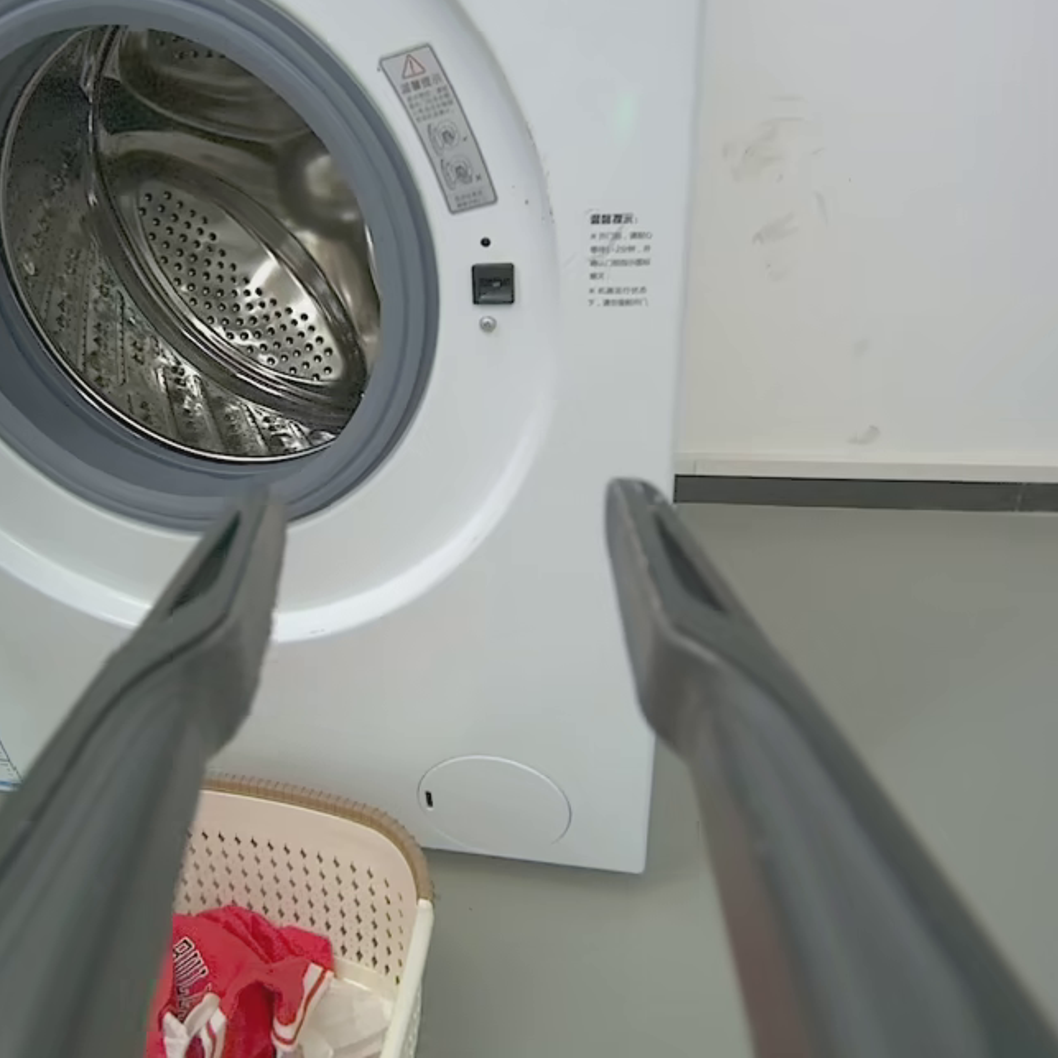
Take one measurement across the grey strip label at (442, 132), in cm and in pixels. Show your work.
Physical size ≈ 8.2 cm
Edge pixels: (404, 51), (478, 207)
Size in pixels = sqrt((478 - 404)^2 + (207 - 51)^2) = 173 px
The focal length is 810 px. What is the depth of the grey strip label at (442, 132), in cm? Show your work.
Distance = focal length * physical size / size in pixels = 810 * 8.2 / 173 = 38.4 cm
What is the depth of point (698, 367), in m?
1.022
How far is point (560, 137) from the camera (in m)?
0.377
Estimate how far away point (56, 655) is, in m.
0.620
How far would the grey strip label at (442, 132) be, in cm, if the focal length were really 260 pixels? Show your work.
Distance = focal length * physical size / size in pixels = 260 * 8.2 / 173 = 12.3 cm
